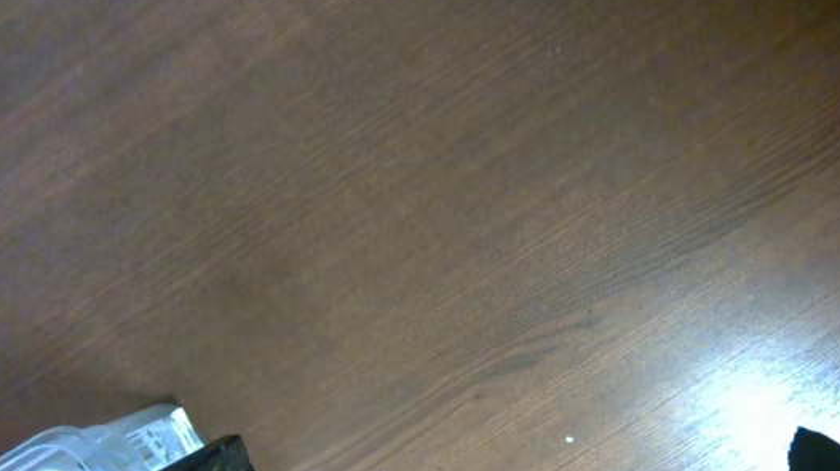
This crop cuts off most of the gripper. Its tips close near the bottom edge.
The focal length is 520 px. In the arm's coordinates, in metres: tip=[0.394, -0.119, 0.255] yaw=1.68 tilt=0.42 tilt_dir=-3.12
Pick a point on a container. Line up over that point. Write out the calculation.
Container: pixel (90, 454)
Going straight down, the gripper lands at: (487, 321)
Gap right in the picture ~ -0.197 m
Gap up in the picture ~ -0.057 m
Picture right, in the arm's axes = (cos(yaw), sin(yaw)) = (cos(1.68), sin(1.68)) = (-0.109, 0.994)
Picture up, in the arm's axes = (-sin(yaw), cos(yaw)) = (-0.994, -0.109)
Move = gap right * picture right + gap up * picture up = -0.197 * (-0.109, 0.994) + (-0.057) * (-0.994, -0.109) = (0.078, -0.190) m
Goal = tip + move = (0.394, -0.119) + (0.078, -0.190) = (0.472, -0.309) m
Distance to move = sqrt(0.078**2 + (-0.190)**2) = 0.205 m
Already lined up (within 0.02 m)? 0.205 >= 0.02, so no
